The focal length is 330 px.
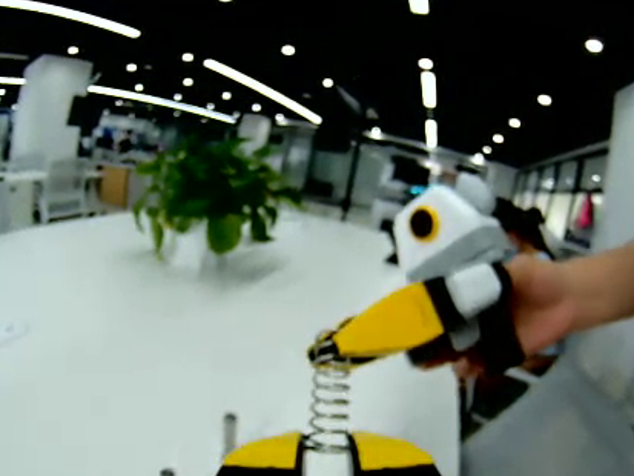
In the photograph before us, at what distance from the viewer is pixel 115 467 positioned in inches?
7.36

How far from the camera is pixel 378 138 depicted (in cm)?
574.7

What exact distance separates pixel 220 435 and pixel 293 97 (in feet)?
18.899

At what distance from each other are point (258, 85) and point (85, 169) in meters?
3.484

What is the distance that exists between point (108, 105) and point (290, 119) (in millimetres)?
3349

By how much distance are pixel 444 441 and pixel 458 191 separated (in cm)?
28.0

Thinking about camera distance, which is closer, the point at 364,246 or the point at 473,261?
the point at 473,261

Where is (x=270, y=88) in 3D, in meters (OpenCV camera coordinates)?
(-0.790, -2.627, 5.226)

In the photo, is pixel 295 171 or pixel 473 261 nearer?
pixel 473 261

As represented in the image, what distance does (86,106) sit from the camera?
9.244ft

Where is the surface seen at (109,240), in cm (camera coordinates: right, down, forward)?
(-56.9, -1.1, 76.9)

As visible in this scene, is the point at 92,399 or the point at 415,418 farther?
the point at 415,418

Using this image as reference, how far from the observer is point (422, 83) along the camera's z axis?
419.3cm

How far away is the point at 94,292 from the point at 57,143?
5137 mm

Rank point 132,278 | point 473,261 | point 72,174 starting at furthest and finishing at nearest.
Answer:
1. point 72,174
2. point 132,278
3. point 473,261

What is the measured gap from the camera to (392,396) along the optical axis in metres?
0.381

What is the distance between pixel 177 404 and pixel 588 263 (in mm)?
418

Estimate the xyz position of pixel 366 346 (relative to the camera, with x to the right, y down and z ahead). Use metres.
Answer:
(0.019, 0.041, 0.118)

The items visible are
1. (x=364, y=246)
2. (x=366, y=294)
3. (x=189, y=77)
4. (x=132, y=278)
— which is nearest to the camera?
(x=132, y=278)

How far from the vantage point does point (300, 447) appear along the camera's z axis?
8.3 centimetres

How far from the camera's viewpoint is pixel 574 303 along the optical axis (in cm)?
19.1

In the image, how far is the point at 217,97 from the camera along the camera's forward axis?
562.7cm

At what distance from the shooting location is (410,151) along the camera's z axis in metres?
5.710
